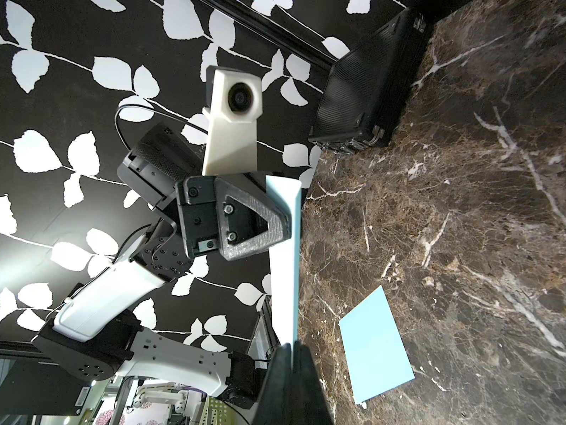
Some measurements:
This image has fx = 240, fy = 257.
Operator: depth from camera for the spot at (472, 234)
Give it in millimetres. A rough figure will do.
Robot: The camera sees the spot at (472, 234) at a depth of 258 mm.
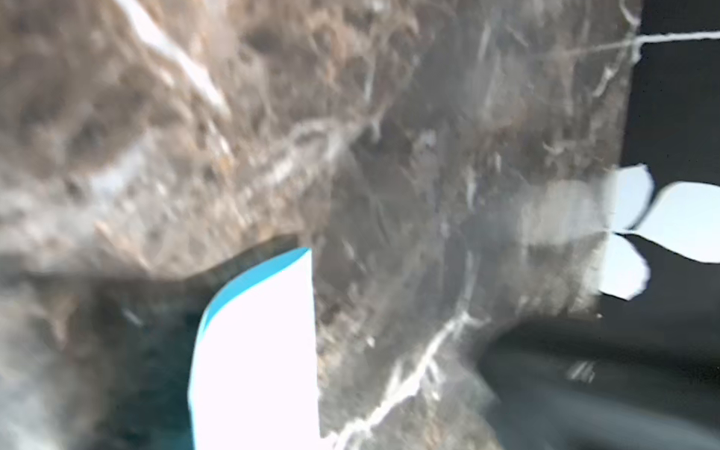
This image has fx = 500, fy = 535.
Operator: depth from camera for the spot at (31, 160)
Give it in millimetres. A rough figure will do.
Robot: The camera sees the spot at (31, 160) at a depth of 55 mm.
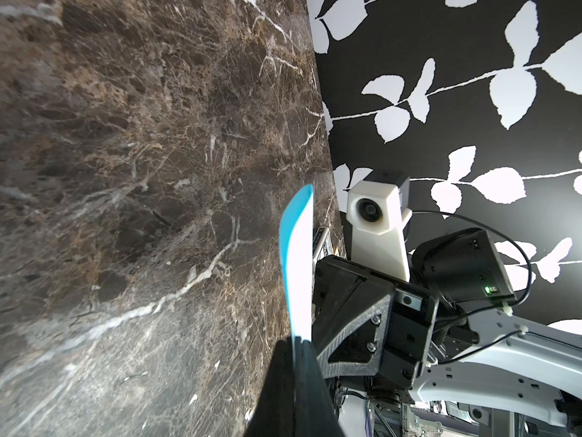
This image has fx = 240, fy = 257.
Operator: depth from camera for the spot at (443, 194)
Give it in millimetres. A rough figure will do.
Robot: The camera sees the spot at (443, 194) at a depth of 600 mm.
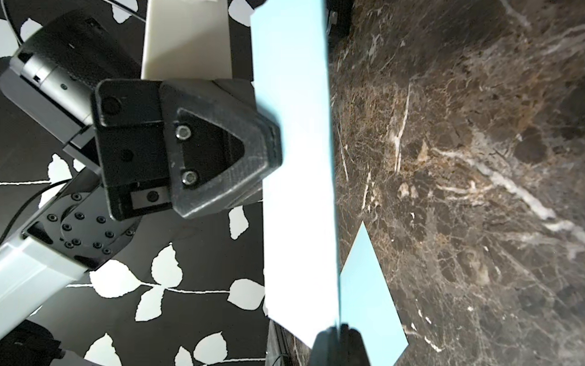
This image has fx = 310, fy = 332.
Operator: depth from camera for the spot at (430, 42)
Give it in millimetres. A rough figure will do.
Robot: The camera sees the spot at (430, 42) at a depth of 215 mm.
